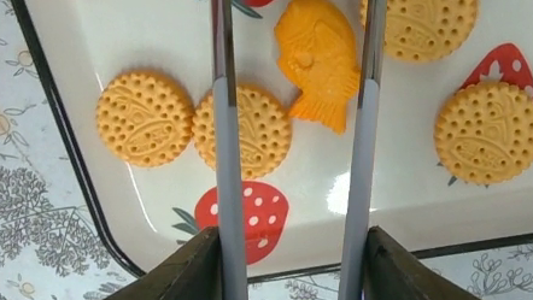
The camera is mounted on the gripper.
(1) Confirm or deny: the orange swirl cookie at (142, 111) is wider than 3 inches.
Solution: Nope.
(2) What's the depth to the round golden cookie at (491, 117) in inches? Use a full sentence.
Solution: The round golden cookie at (491, 117) has a depth from the camera of 9.3 inches.
